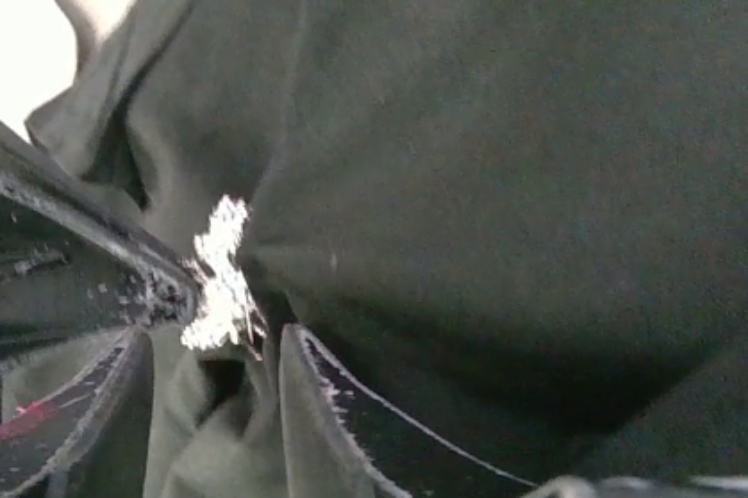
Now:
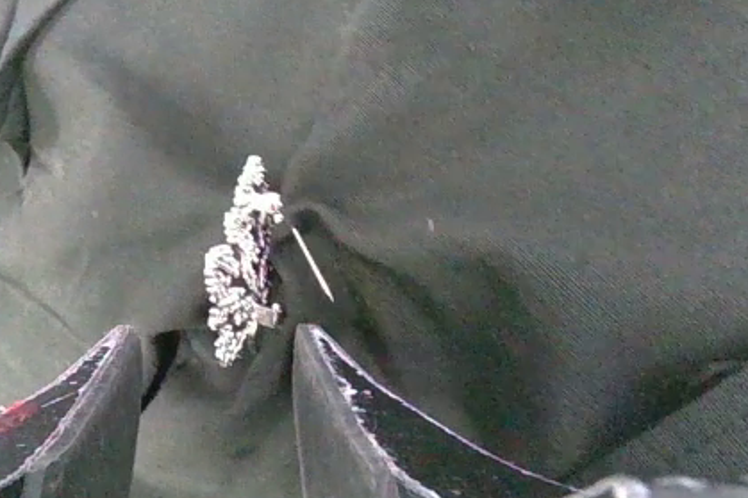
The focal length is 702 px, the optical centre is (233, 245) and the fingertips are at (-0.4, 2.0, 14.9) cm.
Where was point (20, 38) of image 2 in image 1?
[117, 103]
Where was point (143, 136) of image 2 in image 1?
[198, 182]
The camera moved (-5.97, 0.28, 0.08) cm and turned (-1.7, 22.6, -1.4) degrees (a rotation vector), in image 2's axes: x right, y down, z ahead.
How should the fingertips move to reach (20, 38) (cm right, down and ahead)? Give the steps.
Match in image 1: (117, 103)
Lens distortion: small
With the camera's turn undone = (117, 103) rotated by (1.7, -22.6, 1.4) degrees = (-203, 49)
Parallax in x = -203 - 20 = -223 px
Pixels from centre = -203 - 233 = -436 px
Depth = (focal length × move right - pixels from centre × move ahead) / parallax = (702 × (-5.97) - (-436) × 0.08) / (-223) = (-4190.94 - (-34.88)) / (-223) = -4156.06 / (-223) = 18.6 cm
Right of the camera = (x - centre x) × depth / focal length = (20 - 233) × 18.6 / 702 = -5.6 cm
Down from the camera = (y - centre y) × depth / focal length = (38 - 245) × 18.6 / 702 = -5.5 cm
Offset = (right, down, depth) - fingertips = (-5.6, -5.5, 18.6) - (-0.4, 2.0, 14.9) = (-5.2, -7.5, 3.7) cm
Between the fingers? no
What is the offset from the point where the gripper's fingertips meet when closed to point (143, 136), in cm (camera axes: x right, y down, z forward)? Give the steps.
Match in image 1: (198, 182)
Lens distortion: small
With the camera's turn undone = (198, 182) rotated by (1.7, -22.6, 1.4) degrees = (-100, 148)
Parallax in x = -100 - 143 = -243 px
Pixels from centre = -100 - 233 = -333 px
Depth = (focal length × move right - pixels from centre × move ahead) / parallax = (702 × (-5.97) - (-333) × 0.08) / (-243) = (-4190.94 - (-26.64)) / (-243) = -4164.3 / (-243) = 17.1 cm
Right of the camera = (x - centre x) × depth / focal length = (143 - 233) × 17.1 / 702 = -2.2 cm
Down from the camera = (y - centre y) × depth / focal length = (136 - 245) × 17.1 / 702 = -2.7 cm
Offset = (right, down, depth) - fingertips = (-2.2, -2.7, 17.1) - (-0.4, 2.0, 14.9) = (-1.8, -4.7, 2.2) cm
Between the fingers? no
